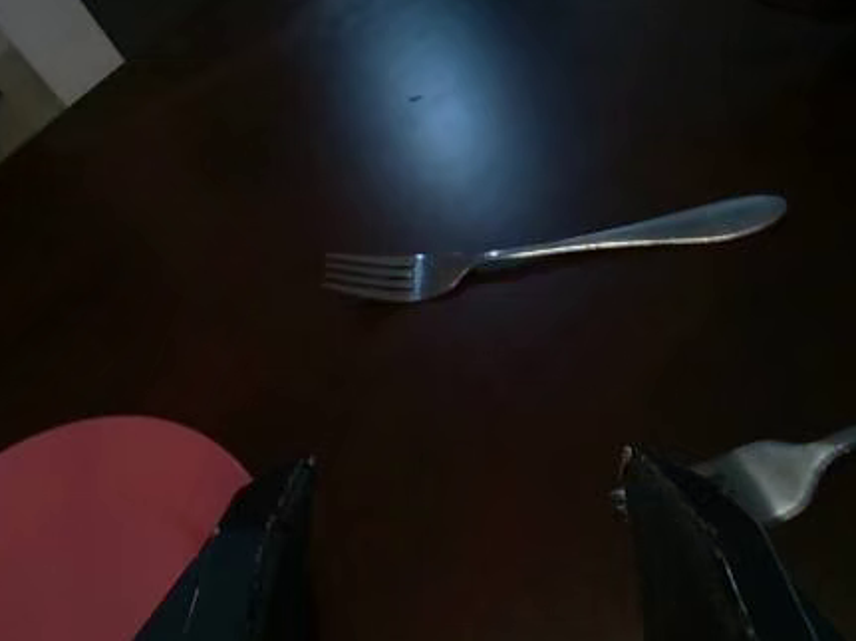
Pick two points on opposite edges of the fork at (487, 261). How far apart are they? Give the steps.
True size ≈ 17.2 cm
Opposite edges: (322, 284), (773, 222)
Size in the image = √((773 − 322)² + (284 − 222)²) = 455 px
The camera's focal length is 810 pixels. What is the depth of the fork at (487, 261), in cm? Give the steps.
Depth = focal length × true size ÷ size in the image = 810 × 17.2 ÷ 455 = 30.6 cm
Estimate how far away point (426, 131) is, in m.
0.374
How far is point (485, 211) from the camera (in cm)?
32.6
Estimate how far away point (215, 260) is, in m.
0.378
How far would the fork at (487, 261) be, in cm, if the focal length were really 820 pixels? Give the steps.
Depth = focal length × true size ÷ size in the image = 820 × 17.2 ÷ 455 = 31.0 cm
